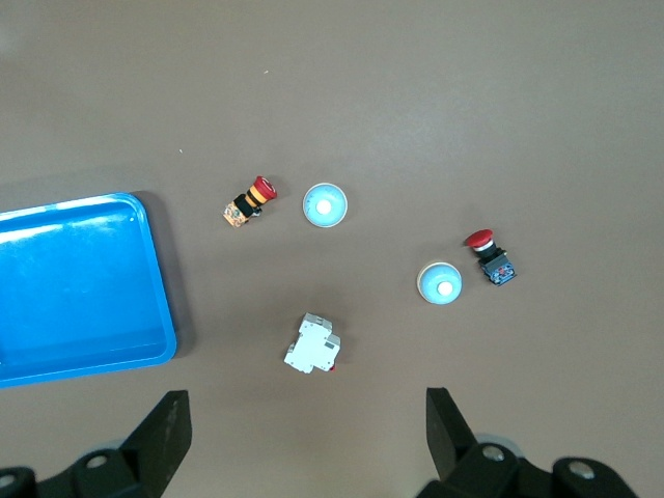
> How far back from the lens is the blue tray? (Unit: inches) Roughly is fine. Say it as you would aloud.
Twenty-three inches.
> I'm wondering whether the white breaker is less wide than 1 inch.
No.
